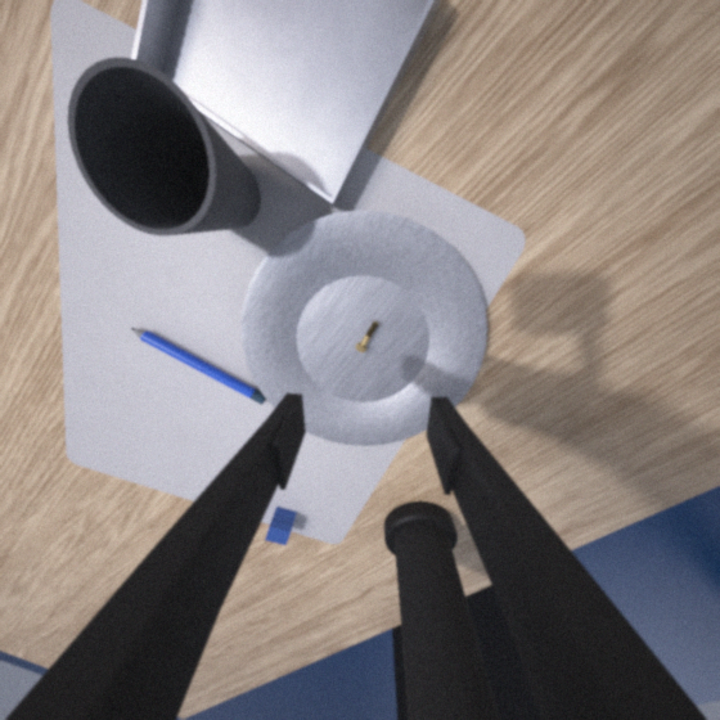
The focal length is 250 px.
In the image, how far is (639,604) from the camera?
5.354 ft

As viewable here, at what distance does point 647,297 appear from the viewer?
0.705 feet

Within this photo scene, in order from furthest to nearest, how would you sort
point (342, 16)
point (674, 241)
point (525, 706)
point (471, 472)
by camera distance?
1. point (525, 706)
2. point (674, 241)
3. point (342, 16)
4. point (471, 472)

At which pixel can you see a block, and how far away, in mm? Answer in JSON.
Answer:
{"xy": [280, 526], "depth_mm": 306}

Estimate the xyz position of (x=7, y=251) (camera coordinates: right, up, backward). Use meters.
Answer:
(-0.304, 0.094, -0.219)

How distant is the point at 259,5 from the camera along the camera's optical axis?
0.156 meters

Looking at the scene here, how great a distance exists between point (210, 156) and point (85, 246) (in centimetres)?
18.6

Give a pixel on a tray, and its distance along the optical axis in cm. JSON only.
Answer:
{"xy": [289, 73], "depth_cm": 16.7}

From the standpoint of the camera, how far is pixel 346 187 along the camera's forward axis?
0.190 m

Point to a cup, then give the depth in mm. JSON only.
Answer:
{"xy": [156, 153], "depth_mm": 155}

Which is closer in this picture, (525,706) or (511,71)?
(511,71)

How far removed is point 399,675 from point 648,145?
207.8 cm

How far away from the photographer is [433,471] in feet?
0.970

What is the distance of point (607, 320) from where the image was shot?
223 millimetres

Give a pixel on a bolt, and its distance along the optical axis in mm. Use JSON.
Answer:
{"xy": [367, 337], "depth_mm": 224}

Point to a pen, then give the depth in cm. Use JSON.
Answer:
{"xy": [199, 365], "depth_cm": 24.3}

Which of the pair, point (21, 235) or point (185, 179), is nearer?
point (185, 179)

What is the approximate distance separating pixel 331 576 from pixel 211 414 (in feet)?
1.010

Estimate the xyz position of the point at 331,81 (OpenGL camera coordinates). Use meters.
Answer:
(-0.019, 0.183, -0.168)

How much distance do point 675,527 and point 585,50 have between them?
7.350 feet

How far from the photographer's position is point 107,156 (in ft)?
0.437

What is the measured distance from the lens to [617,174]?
0.184m

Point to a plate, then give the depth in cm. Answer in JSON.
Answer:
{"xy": [336, 311], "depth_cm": 22.4}
